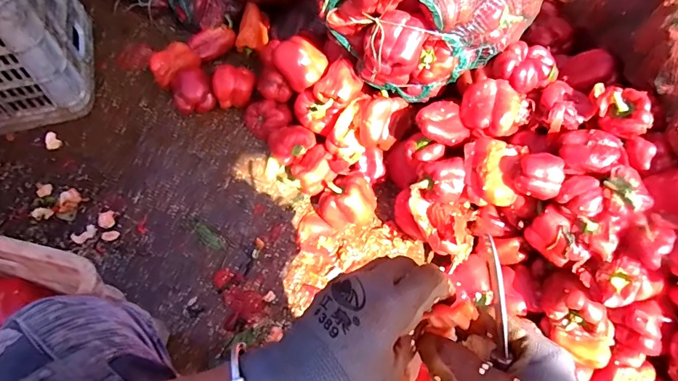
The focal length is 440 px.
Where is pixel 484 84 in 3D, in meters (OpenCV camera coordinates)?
(0.243, -0.178, 0.722)

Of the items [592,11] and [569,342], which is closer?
[569,342]

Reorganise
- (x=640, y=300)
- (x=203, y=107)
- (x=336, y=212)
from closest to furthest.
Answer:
(x=640, y=300) → (x=336, y=212) → (x=203, y=107)

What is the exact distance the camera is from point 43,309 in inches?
12.57

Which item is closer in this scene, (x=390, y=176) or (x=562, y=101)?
(x=562, y=101)

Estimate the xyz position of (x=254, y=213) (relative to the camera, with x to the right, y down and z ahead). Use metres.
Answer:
(-0.162, 0.044, 0.850)

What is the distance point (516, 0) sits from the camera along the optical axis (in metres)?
0.697

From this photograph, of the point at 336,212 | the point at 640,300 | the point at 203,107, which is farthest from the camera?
the point at 203,107

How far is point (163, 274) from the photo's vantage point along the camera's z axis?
78.5 centimetres

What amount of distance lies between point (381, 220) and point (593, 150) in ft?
1.246

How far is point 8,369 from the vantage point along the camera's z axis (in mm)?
289

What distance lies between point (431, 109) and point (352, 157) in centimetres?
17.8

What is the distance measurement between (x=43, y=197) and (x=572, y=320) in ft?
3.117

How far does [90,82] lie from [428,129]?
0.755 meters

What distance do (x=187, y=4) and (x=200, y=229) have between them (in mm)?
576

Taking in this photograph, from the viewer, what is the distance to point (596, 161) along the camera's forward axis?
63.0cm

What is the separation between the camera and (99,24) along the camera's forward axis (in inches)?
43.83

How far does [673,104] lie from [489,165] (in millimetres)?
275

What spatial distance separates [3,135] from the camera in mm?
923

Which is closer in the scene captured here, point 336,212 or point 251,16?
point 336,212

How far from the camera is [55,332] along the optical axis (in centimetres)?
30.2

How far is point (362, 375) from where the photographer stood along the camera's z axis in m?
0.268

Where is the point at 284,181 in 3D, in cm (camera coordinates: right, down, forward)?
(-10.9, -2.0, 88.0)
